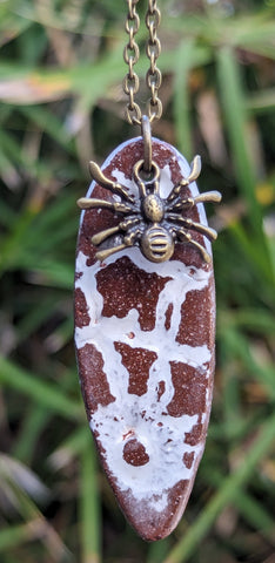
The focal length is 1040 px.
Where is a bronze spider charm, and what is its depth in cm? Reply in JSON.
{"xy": [151, 215], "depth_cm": 13.3}
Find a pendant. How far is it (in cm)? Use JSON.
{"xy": [146, 327], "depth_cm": 13.8}
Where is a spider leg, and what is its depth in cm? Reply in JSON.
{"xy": [105, 204], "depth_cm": 13.4}
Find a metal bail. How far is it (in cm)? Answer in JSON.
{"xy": [146, 142], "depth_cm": 13.4}
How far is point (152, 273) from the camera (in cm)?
13.7
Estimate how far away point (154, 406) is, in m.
0.14
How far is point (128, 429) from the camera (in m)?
0.14
